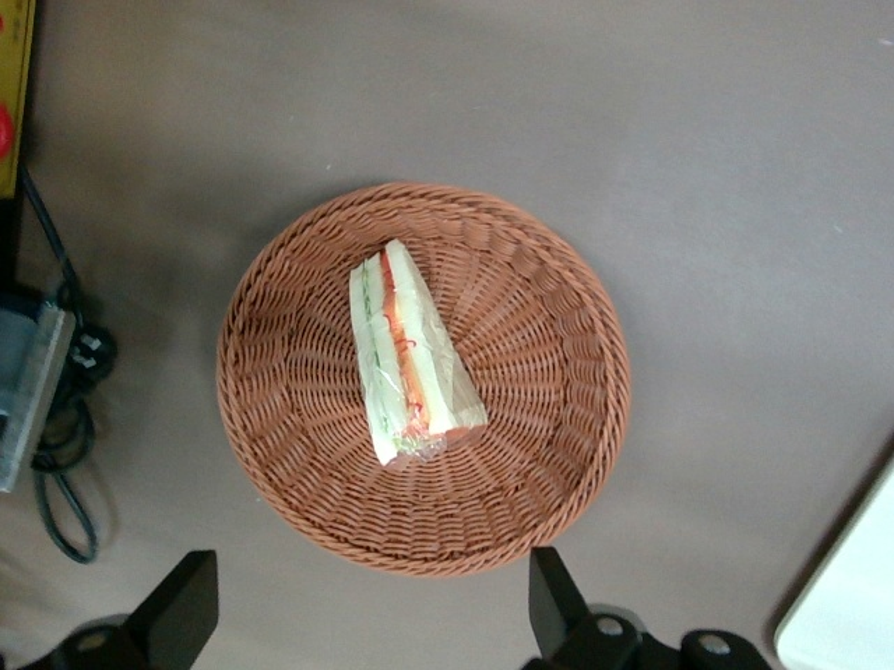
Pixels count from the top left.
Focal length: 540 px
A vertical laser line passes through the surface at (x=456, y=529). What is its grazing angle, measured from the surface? 30°
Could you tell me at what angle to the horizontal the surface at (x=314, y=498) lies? 57°
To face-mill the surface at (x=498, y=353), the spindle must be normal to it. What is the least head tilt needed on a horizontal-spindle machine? 84°
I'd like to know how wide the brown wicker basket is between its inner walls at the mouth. 0.27 metres
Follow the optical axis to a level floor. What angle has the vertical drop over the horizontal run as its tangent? 76°
